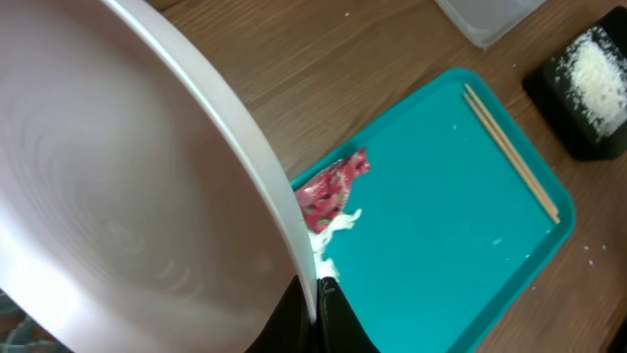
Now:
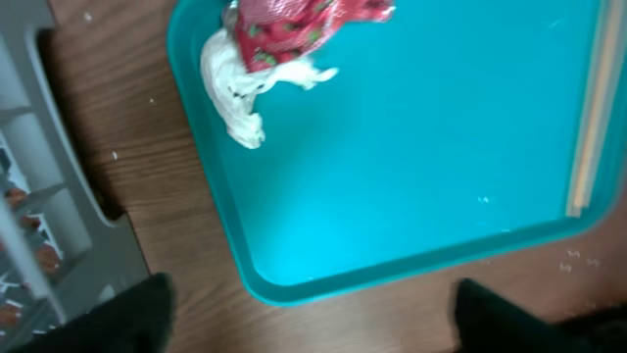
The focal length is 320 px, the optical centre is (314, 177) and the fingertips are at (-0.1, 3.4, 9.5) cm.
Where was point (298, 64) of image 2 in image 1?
[339, 216]
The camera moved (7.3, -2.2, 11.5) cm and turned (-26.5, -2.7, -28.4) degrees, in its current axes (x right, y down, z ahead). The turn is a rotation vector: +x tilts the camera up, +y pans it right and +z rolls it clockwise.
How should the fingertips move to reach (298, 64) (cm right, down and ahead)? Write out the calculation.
Match in image 1: (339, 216)
Lens distortion: small
With the camera's turn undone = (339, 216) rotated by (26.5, 2.7, 28.4) degrees = (370, 82)
Disparity in x = 370 − 298 = 72 px
Pixels from centre = 370 − 314 = 56 px
Depth = (focal length × move right − pixels from centre × move ahead) ÷ disparity = (320 × 7.3 − 56 × 11.5) ÷ 72 = (2336 − 644) ÷ 72 = 1692 ÷ 72 = 23.5 cm
Right of the camera = (x − centre x) × depth ÷ focal length = (298 − 314) × 23.5 ÷ 320 = -1.2 cm
Down from the camera = (y − centre y) × depth ÷ focal length = (64 − 177) × 23.5 ÷ 320 = -8.3 cm
Offset = (right, down, depth) − fingertips = (-1.2, -8.3, 23.5) − (-0.1, 3.4, 9.5) = (-1.1, -11.7, 14.0) cm
Between the fingers? no
